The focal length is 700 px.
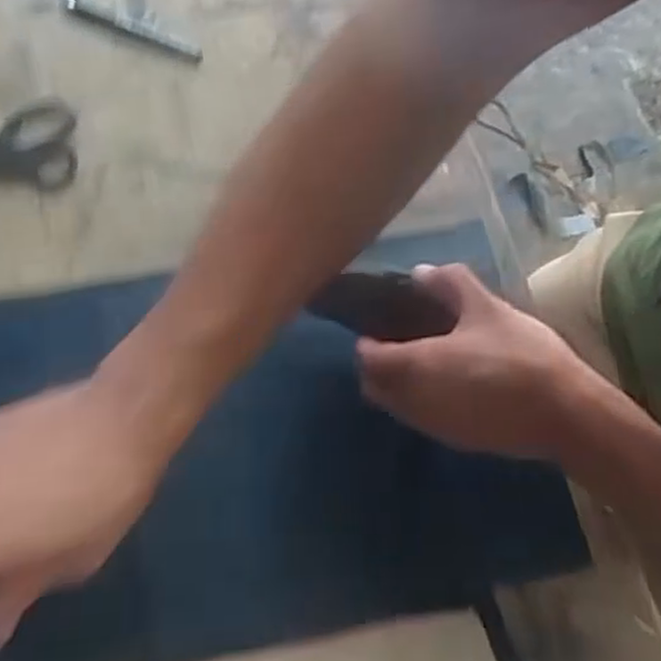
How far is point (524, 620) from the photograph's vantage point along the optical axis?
18.74 inches

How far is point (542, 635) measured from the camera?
475 millimetres

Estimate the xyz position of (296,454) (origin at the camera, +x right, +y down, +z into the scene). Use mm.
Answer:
(-26, 85, 501)

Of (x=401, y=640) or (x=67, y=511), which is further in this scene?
(x=401, y=640)

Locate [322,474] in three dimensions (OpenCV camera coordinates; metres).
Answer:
(-0.008, 0.098, 0.499)

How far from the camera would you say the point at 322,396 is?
0.52 metres

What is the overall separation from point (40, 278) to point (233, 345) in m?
0.24

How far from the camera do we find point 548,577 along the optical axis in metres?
0.48

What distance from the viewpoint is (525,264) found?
1.56 metres

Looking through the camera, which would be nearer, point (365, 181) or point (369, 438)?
point (365, 181)

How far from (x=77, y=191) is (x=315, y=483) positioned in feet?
0.91

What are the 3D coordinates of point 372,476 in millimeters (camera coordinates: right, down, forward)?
(27, 99, 501)

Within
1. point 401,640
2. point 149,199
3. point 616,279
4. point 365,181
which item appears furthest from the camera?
point 616,279

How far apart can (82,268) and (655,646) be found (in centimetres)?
45.2

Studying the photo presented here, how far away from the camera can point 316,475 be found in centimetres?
49.8

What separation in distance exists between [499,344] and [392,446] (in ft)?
0.49

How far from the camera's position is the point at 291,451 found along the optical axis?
502mm

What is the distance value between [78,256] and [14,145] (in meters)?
0.11

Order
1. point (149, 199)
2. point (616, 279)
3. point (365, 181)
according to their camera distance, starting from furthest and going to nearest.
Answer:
point (616, 279), point (149, 199), point (365, 181)

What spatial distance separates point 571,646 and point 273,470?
0.21 metres

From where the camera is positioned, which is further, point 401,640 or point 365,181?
point 401,640

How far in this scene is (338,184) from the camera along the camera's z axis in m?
0.31

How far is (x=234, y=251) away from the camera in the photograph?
31.2 centimetres
